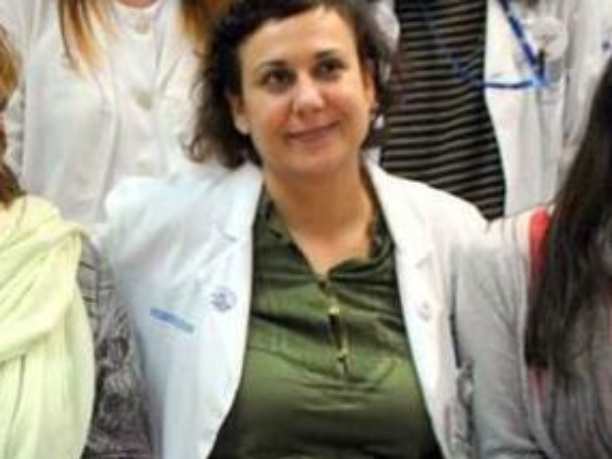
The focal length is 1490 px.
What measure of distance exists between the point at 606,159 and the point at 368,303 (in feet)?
1.31

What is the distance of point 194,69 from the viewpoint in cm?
252

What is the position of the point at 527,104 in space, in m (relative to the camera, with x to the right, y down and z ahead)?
(0.37, -0.21, 2.64)

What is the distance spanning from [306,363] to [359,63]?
17.5 inches

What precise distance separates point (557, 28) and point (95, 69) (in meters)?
0.79

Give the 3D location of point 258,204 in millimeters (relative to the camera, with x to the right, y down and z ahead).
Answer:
(-70, -36, 2221)

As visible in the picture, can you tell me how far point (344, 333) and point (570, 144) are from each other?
74 centimetres

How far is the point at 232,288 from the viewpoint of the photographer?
2139 mm

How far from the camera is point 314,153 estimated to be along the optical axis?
2.14 metres

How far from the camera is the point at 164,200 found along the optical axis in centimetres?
229

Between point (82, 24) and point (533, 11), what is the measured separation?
0.77m

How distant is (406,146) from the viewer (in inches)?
104

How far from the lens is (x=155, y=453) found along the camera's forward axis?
2141 millimetres

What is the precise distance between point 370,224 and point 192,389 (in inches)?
14.6

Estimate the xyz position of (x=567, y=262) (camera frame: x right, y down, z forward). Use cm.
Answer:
(36, 5, 220)

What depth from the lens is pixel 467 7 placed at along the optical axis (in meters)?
2.67

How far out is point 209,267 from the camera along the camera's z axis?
2182mm

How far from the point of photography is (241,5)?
88.9 inches
